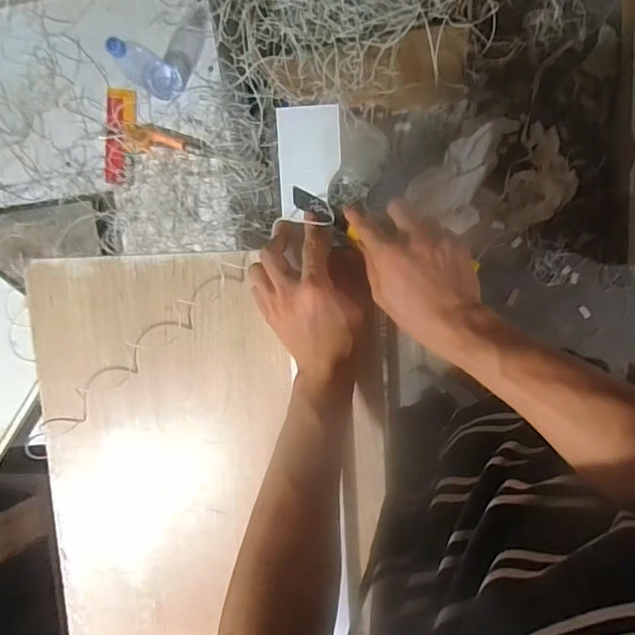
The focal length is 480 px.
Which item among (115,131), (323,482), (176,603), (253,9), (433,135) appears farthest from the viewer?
(433,135)

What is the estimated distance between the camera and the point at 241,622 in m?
0.334

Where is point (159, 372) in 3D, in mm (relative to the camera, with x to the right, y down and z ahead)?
(-167, 61, 558)

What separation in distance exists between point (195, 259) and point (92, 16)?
89.8 centimetres

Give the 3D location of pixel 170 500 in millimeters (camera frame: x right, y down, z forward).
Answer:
(-163, 211, 582)

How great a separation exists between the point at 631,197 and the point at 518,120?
0.349 metres

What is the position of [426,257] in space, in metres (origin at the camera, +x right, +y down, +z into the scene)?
(0.093, -0.050, 0.396)

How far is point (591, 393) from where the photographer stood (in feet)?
1.058

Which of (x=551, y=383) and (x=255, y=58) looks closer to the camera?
(x=551, y=383)

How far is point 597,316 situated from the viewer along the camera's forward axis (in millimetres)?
1240

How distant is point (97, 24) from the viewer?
3.683ft

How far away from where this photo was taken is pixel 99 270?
560mm

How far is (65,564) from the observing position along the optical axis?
24.11 inches

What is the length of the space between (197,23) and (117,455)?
0.918m

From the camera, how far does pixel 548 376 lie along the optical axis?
343mm

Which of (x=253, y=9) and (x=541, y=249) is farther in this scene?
(x=541, y=249)

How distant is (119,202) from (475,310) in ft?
3.251

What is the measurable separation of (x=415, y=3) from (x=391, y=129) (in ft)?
1.332

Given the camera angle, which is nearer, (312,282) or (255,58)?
(312,282)

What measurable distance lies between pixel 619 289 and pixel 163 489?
1.191m

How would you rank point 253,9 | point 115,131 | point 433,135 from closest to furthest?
point 253,9
point 115,131
point 433,135

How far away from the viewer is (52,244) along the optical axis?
1.181m

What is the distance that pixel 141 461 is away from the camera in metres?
0.580
